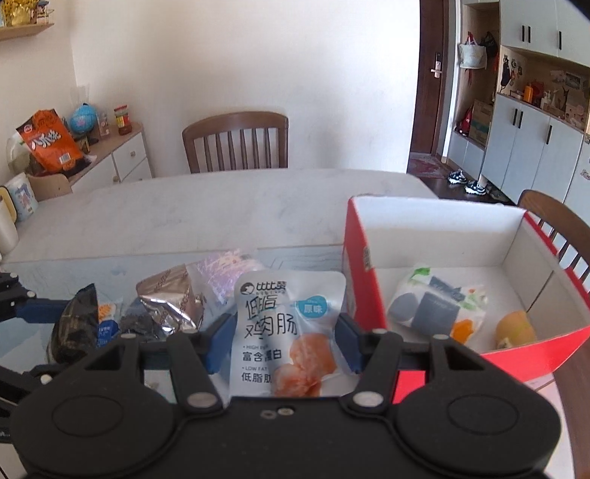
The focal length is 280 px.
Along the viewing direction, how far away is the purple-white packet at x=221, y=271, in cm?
32.4 cm
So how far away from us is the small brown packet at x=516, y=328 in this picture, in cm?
23.0 cm
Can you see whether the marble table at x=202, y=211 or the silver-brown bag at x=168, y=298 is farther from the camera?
the marble table
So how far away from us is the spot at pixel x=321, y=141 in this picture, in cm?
125.2 cm
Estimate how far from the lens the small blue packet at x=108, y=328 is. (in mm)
276 mm
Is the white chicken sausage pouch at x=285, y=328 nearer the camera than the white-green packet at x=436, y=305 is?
yes
